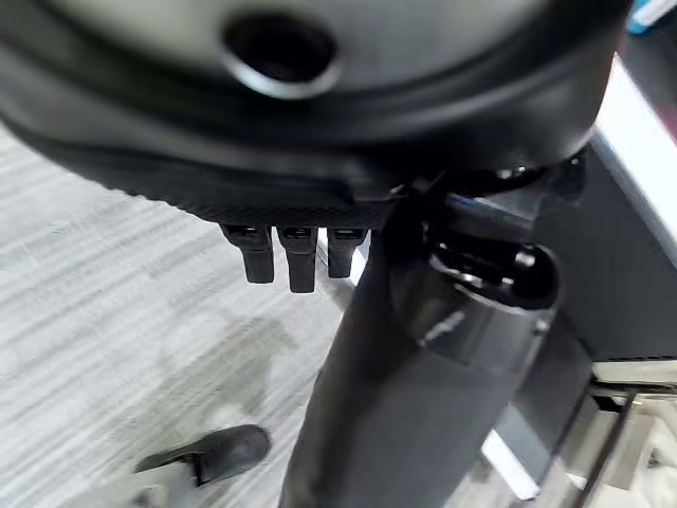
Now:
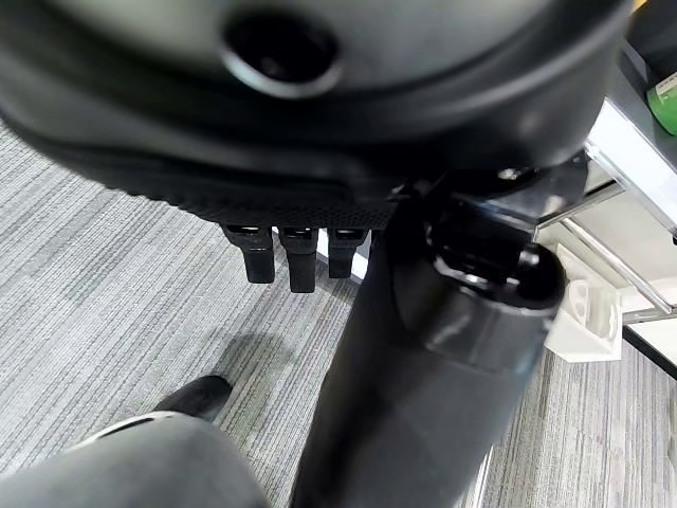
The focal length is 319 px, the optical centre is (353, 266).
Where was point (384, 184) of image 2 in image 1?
on the gripper
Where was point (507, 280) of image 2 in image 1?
on the gripper
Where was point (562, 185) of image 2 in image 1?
on the gripper
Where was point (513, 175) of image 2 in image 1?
on the gripper
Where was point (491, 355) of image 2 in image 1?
on the gripper
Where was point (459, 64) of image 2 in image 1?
on the gripper
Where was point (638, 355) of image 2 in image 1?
out of view
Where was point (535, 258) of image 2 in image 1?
on the gripper
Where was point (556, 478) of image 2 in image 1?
out of view
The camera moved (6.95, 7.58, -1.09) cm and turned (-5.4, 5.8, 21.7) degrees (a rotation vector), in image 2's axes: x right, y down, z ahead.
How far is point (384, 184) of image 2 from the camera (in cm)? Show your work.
Match in image 1: it moves with the camera, so can't triangulate
Depth by eye ≈ 6.2 cm
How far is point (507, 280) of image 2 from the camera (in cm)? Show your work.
Match in image 1: it moves with the camera, so can't triangulate
Depth by eye ≈ 6.6 cm
